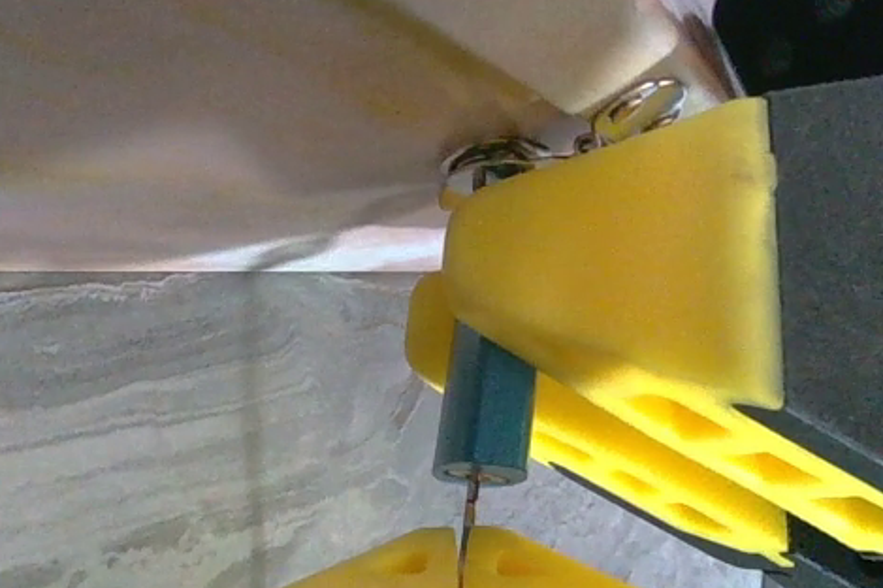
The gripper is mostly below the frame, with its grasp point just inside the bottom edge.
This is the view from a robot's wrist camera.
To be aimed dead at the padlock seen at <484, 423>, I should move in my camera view up.
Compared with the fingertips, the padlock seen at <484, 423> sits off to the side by 0.3 cm to the right.
